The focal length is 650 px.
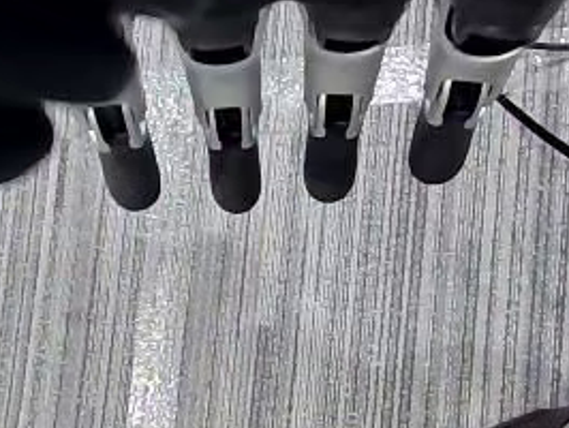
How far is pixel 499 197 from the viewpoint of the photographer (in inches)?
23.69

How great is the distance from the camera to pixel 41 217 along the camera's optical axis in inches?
26.13

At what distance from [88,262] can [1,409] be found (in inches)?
7.09

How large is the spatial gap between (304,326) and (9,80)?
546mm

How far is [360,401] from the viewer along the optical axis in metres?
0.575

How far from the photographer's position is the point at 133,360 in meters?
0.614

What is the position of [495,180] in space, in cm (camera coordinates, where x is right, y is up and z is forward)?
(18.3, 2.7, 60.5)

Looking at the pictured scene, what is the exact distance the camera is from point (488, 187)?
60.4 cm

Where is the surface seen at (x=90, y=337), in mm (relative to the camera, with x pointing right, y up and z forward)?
(-193, -122, 625)

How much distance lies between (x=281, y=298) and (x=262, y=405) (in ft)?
0.333

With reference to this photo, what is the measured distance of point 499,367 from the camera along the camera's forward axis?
565 mm

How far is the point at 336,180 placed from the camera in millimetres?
184

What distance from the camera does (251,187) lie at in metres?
0.181

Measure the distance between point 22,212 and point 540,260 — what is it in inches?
19.84

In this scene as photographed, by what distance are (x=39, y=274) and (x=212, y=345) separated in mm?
202

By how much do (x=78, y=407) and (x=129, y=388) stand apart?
5.9cm

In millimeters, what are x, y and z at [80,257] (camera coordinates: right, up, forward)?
(-208, -43, 645)

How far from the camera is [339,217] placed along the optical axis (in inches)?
24.05
